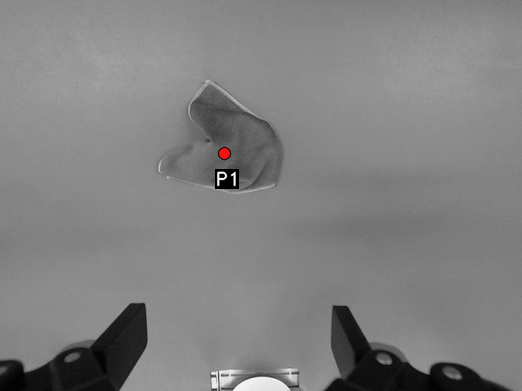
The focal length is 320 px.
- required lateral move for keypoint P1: left
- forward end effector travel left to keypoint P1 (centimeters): 38.7
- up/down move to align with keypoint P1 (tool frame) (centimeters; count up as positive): +8.9
